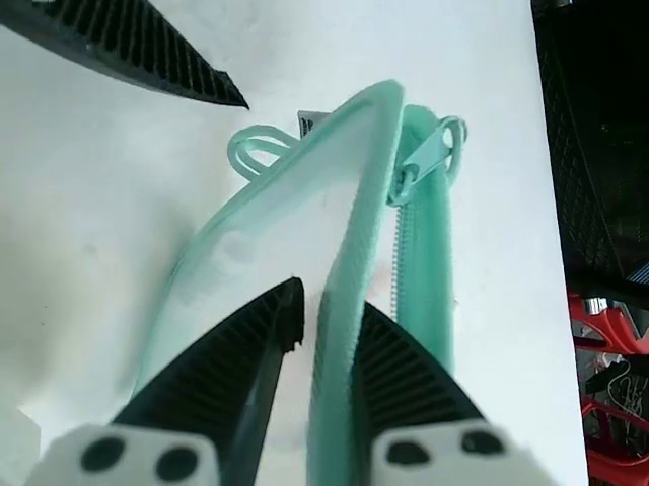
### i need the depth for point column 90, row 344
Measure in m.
It's about 0.255 meters away.

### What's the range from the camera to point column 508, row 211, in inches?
It's about 15.3 inches away.

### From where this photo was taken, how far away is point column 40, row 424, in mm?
Approximately 246 millimeters.

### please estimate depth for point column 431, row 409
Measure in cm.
8.9 centimeters, roughly.

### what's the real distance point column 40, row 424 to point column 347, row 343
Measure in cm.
Looks like 22.5 centimeters.

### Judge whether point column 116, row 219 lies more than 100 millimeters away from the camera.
yep

